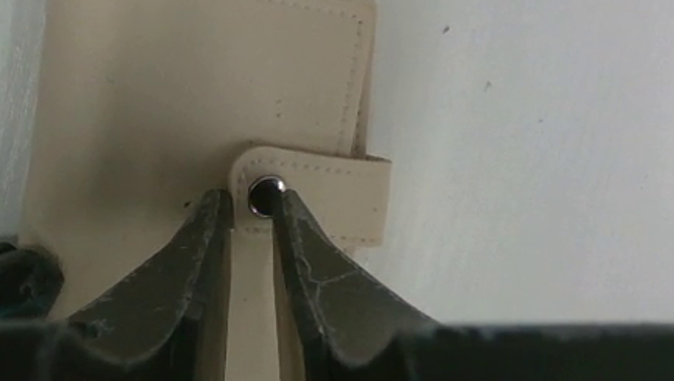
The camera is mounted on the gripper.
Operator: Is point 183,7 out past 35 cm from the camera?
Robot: Nope
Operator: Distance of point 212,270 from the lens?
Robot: 9.9 cm
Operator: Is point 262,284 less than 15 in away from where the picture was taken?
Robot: Yep
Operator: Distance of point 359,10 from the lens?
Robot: 15.7 cm
